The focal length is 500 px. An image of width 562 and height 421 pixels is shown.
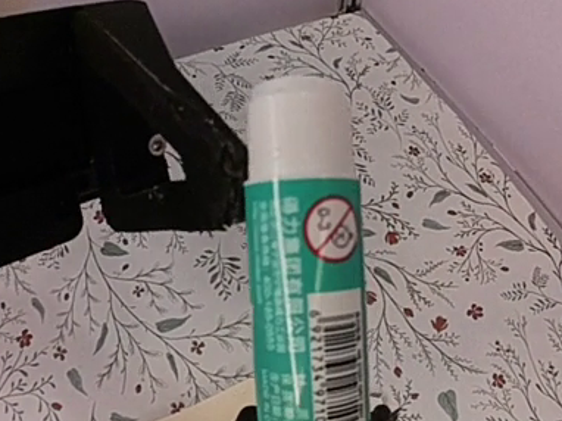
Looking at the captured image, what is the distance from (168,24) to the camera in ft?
2.327

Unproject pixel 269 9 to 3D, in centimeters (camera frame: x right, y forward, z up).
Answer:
(-2.0, 76.4, 32.2)

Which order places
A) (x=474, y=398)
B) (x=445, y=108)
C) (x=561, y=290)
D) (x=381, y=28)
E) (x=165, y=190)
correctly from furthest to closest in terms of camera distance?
(x=381, y=28) > (x=445, y=108) > (x=561, y=290) > (x=474, y=398) > (x=165, y=190)

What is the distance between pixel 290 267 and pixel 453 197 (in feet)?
1.666

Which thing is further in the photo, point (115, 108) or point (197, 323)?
point (197, 323)

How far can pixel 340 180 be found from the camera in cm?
7.8

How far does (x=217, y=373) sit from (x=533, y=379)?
11.72 inches

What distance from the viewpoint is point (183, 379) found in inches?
17.35

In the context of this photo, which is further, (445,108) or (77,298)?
(445,108)

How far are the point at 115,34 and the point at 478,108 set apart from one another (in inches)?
23.05

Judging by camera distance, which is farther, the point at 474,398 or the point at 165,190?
the point at 474,398

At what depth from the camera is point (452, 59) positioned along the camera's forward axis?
0.622 meters

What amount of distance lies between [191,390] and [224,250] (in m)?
0.150

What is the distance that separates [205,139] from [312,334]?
4.1 cm

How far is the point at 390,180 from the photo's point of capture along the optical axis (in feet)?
1.843

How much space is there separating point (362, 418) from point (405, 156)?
0.528 m

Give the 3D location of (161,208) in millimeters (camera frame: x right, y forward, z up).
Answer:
(-28, 115, 0)

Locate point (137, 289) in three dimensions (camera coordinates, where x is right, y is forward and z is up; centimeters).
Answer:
(-14.6, 49.4, -8.1)

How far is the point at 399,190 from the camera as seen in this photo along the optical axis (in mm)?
553

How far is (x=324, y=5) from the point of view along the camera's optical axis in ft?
2.632

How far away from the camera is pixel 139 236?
1.739 ft

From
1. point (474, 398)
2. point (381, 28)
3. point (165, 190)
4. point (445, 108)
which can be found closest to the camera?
point (165, 190)

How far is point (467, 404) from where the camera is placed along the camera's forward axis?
41.4 cm
